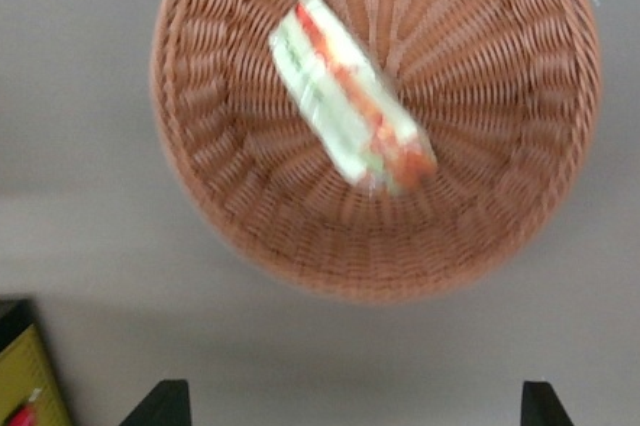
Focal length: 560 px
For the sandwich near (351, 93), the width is 5.2 centimeters.
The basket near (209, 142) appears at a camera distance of 39.9 centimeters.
